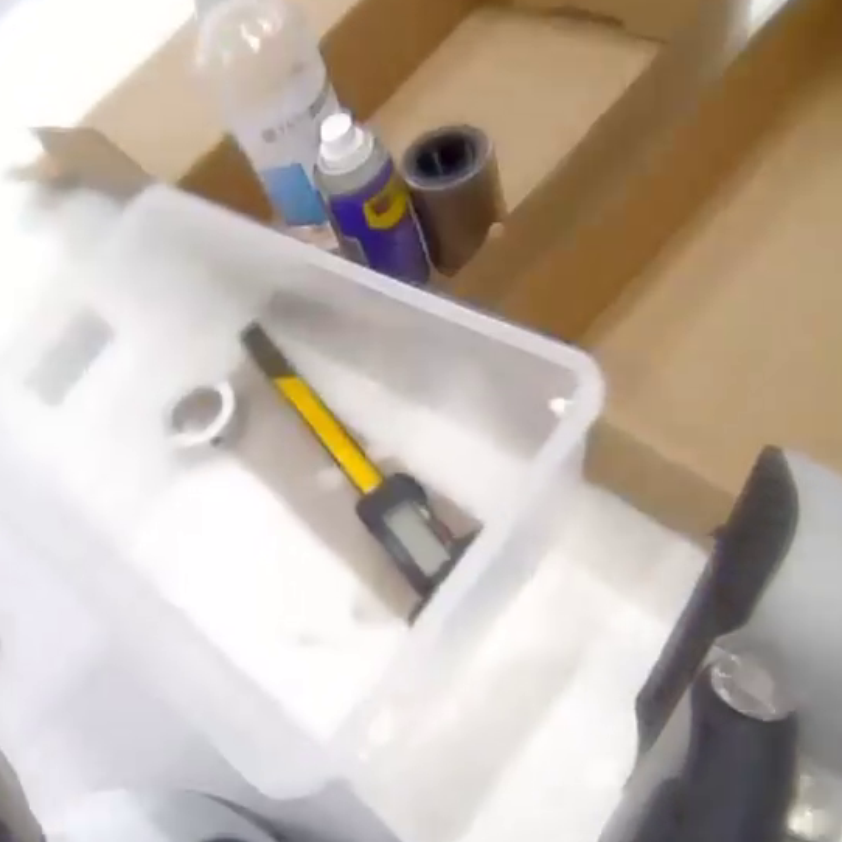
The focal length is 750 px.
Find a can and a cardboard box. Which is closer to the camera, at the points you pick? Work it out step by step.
Can: pixel (368, 201), depth ≈ 38.5 cm
Cardboard box: pixel (527, 17), depth ≈ 53.9 cm
Compare the depths: 38.5 < 53.9
Answer: can
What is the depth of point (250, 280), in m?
0.47
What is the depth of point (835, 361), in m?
0.35
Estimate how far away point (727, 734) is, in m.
0.07
